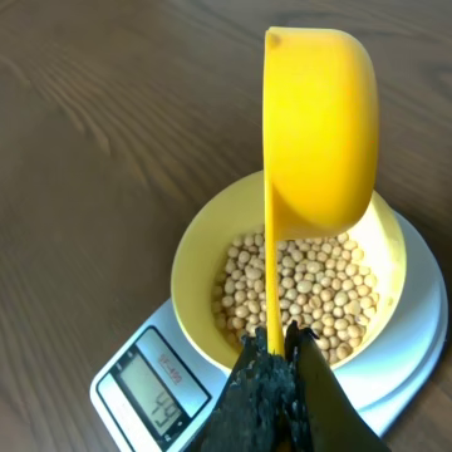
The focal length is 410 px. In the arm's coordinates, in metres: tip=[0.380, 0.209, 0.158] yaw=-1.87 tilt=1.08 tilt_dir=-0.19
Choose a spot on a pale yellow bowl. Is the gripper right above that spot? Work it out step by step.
Pale yellow bowl: pixel (230, 215)
Spot straight below the gripper: below the picture
Offset right in the picture ≈ -0.041 m
Offset up in the picture ≈ 0.120 m
Picture right, in the arm's axes = (cos(yaw), sin(yaw)) = (cos(-1.87), sin(-1.87)) = (-0.295, -0.956)
Picture up, in the arm's axes = (-sin(yaw), cos(yaw)) = (0.956, -0.295)
Move = offset right × picture right + offset up × picture up = -0.041 × (-0.295, -0.956) + 0.120 × (0.956, -0.295) = (0.127, 0.004) m
New position = tip + move = (0.380, 0.209) + (0.127, 0.004) = (0.507, 0.213) m
Distance to move = √(0.127² + 0.004²) = 0.127 m
Lined up (within 0.02 m)? 0.127 ≥ 0.02, so no
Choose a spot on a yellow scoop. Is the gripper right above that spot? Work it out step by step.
Yellow scoop: pixel (319, 87)
Spot straight below the gripper: below the picture
Offset right in the picture ≈ 0.020 m
Offset up in the picture ≈ 0.061 m
Picture right, in the arm's axes = (cos(yaw), sin(yaw)) = (cos(-1.87), sin(-1.87)) = (-0.295, -0.956)
Picture up, in the arm's axes = (-sin(yaw), cos(yaw)) = (0.956, -0.295)
Move = offset right × picture right + offset up × picture up = 0.020 × (-0.295, -0.956) + 0.061 × (0.956, -0.295) = (0.052, -0.037) m
New position = tip + move = (0.380, 0.209) + (0.052, -0.037) = (0.432, 0.172) m
Distance to move = √(0.052² + (-0.037)²) = 0.064 m
Lined up (within 0.02 m)? 0.064 ≥ 0.02, so no
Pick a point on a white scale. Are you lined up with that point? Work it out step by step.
White scale: pixel (158, 384)
Spot straight below the gripper: below the picture
Offset right in the picture ≈ -0.101 m
Offset up in the picture ≈ 0.041 m
Picture right, in the arm's axes = (cos(yaw), sin(yaw)) = (cos(-1.87), sin(-1.87)) = (-0.295, -0.956)
Picture up, in the arm's axes = (-sin(yaw), cos(yaw)) = (0.956, -0.295)
Move = offset right × picture right + offset up × picture up = -0.101 × (-0.295, -0.956) + 0.041 × (0.956, -0.295) = (0.069, 0.084) m
New position = tip + move = (0.380, 0.209) + (0.069, 0.084) = (0.449, 0.293) m
Distance to move = √(0.069² + 0.084²) = 0.109 m
Lined up (within 0.02 m)? 0.109 ≥ 0.02, so no
